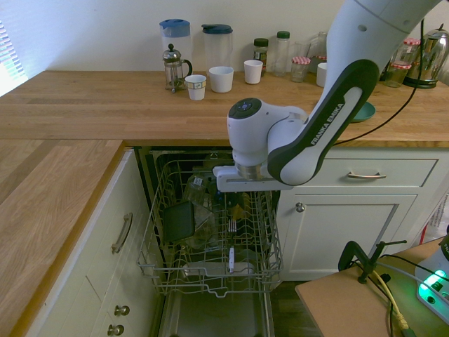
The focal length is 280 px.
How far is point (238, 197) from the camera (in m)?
0.759
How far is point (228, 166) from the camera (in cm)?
68.1
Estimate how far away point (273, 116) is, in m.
0.559
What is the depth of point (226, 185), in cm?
71.7
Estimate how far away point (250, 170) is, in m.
0.628
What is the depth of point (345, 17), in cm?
43.0
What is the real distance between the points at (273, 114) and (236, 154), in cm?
11.9
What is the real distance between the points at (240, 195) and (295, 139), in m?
0.292
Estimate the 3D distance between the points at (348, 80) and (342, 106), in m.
0.040
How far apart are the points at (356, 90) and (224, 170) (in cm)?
35.2
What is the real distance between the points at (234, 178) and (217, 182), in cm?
4.8
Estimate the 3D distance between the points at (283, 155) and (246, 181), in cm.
20.9
